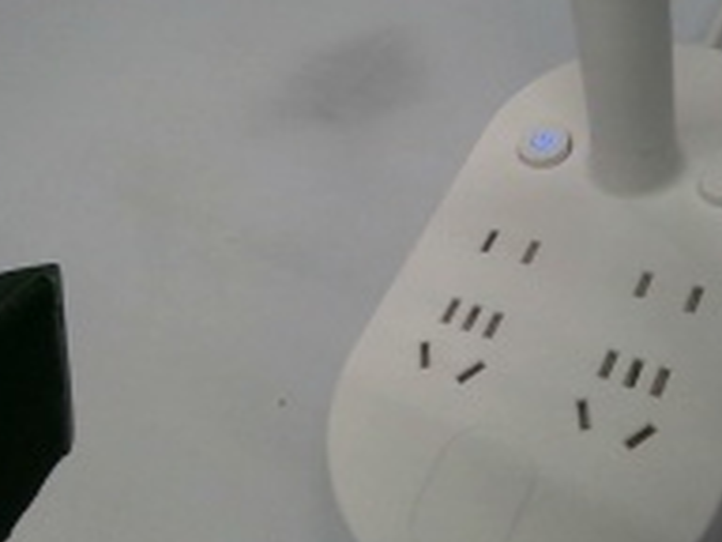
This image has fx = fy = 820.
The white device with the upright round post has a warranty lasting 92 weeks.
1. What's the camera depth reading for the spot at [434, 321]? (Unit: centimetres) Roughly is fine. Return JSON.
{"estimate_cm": 22}
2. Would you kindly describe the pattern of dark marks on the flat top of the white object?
The dark marks are narrow slots arranged in two similar groups, with some parallel and some angled.
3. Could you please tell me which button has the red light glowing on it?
None; the glowing light is blue.
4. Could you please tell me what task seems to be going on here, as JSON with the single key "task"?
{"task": "possibly reaching toward a device with power sockets, though the exact goal is unclear"}
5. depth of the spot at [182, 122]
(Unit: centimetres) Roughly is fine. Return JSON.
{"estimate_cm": 35}
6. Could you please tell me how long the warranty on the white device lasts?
The warranty on the white device lasts 92 weeks.
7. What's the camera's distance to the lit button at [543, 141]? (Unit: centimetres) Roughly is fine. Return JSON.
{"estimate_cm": 24}
